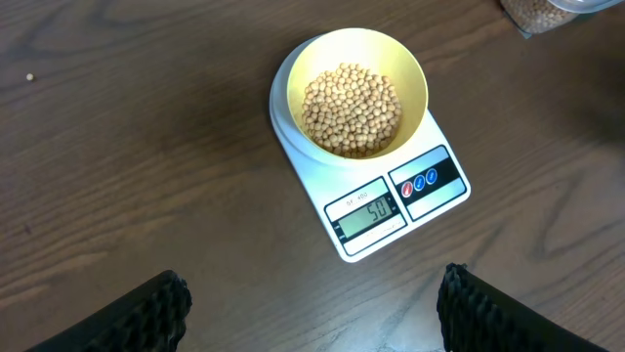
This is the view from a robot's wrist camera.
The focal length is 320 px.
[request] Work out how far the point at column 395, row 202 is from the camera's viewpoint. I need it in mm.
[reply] 315
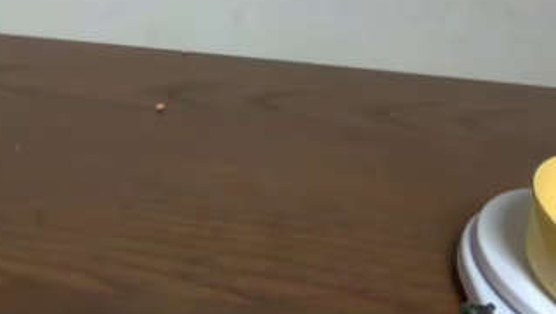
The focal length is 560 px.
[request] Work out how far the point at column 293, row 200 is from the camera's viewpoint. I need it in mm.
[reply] 408
